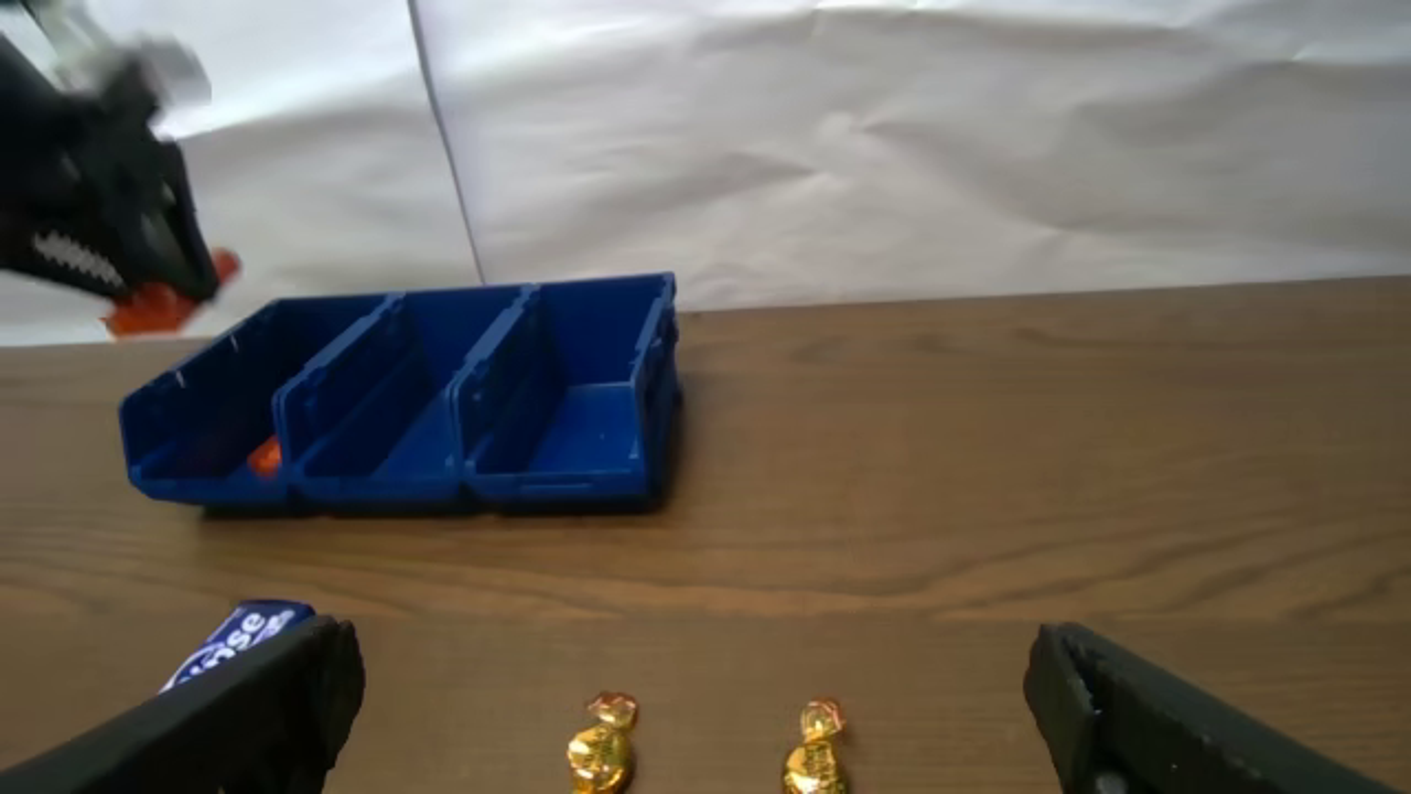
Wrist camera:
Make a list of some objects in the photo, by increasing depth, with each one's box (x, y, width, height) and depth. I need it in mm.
- gold wrapped candy: [567, 693, 70, 101], 260 mm
- blue wrapped candy: [161, 600, 154, 93], 316 mm
- blue plastic bin: [119, 273, 560, 239], 441 mm

